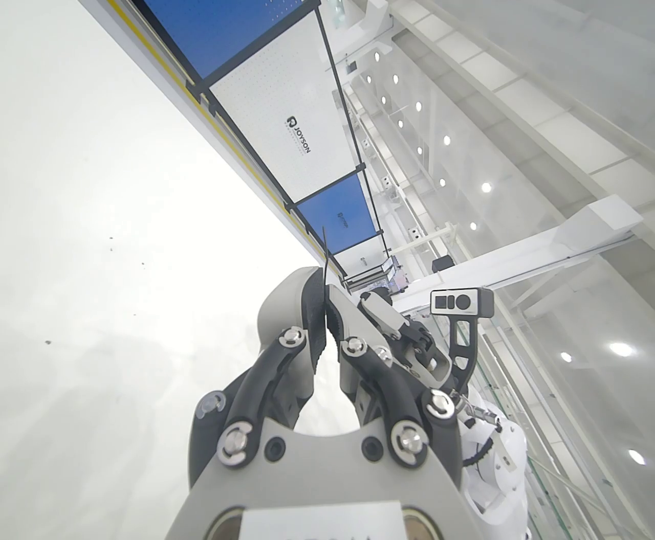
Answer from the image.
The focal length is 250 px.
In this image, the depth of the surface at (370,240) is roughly 381 cm.
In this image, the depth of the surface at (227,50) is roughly 161 cm.
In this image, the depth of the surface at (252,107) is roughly 190 cm.
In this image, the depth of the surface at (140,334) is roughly 18 cm.
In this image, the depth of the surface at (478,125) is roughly 396 cm.
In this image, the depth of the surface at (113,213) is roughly 20 cm.
